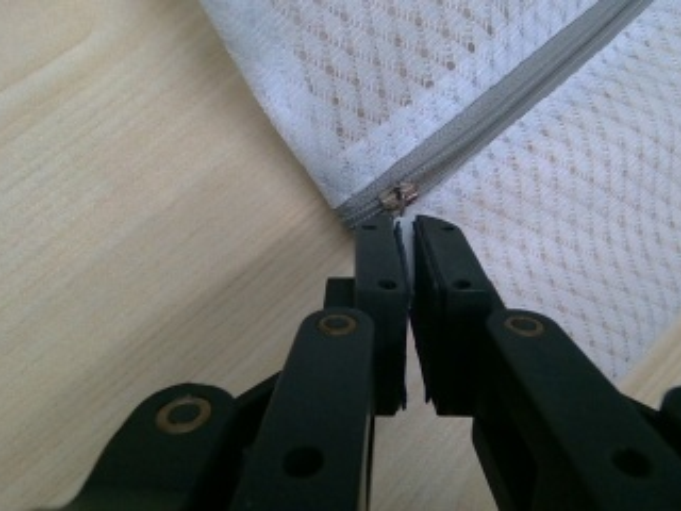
1. Depth reading at the metal slider seen at (x=401, y=196)?
About 0.119 m.
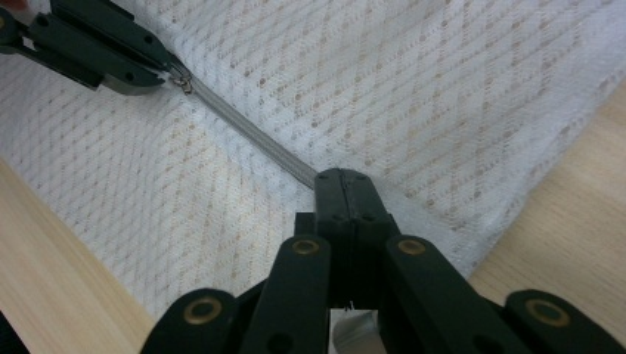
2. Depth reading at the zipper tape seen at (x=251, y=133)?
About 0.122 m.
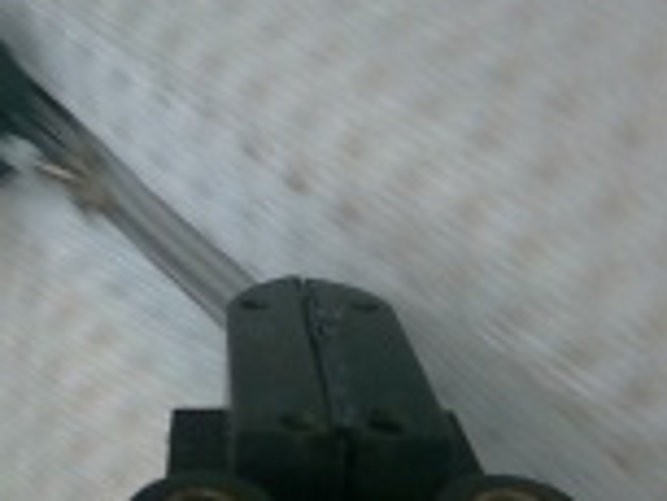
3. Depth reading at the point at (x=651, y=259)?
About 0.109 m.
